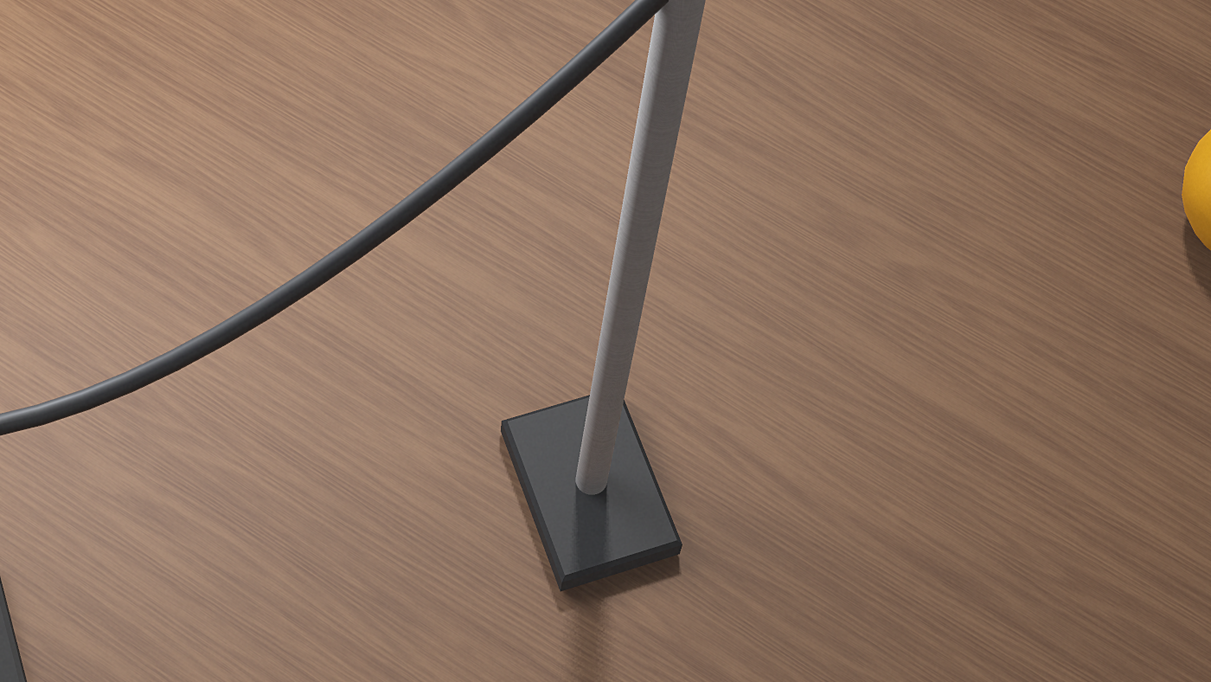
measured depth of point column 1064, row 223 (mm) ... 1035
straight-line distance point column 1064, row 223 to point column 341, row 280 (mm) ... 348
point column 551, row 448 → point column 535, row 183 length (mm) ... 146
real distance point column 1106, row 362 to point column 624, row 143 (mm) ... 251
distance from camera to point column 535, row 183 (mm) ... 1021
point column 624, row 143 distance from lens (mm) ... 1035
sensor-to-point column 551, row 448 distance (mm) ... 941
